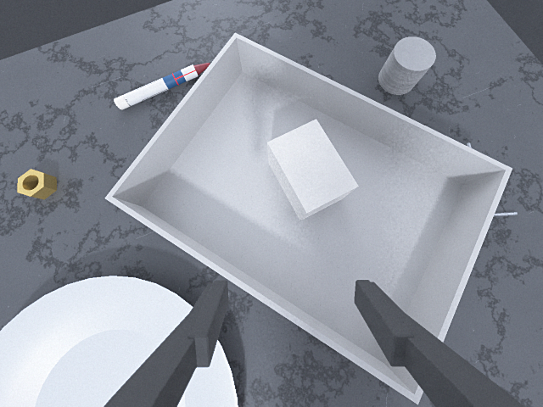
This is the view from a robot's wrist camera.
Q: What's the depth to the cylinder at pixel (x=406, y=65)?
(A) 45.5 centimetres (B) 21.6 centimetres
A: (B)
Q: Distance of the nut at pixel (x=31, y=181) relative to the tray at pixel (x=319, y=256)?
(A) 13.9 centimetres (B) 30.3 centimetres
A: (B)
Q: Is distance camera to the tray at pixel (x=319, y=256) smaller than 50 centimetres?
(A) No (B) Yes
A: (B)
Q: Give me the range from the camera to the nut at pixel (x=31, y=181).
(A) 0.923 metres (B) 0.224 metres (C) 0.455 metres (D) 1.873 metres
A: (B)
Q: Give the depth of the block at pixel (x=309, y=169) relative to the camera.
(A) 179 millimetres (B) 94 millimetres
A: (A)
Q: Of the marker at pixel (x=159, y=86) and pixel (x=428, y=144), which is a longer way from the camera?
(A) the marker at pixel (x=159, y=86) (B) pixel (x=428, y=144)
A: (A)
